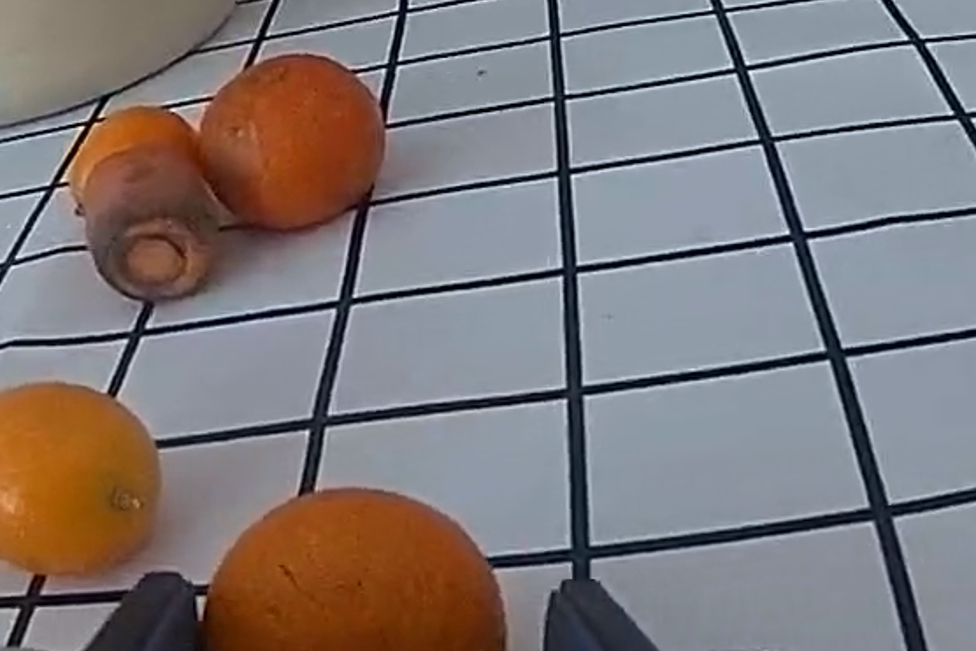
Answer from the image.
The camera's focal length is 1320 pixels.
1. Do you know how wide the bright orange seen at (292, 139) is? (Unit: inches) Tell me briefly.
I'd put it at 1.6 in.
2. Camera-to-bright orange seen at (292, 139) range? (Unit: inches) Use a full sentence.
The camera is 11.4 in from the bright orange seen at (292, 139).
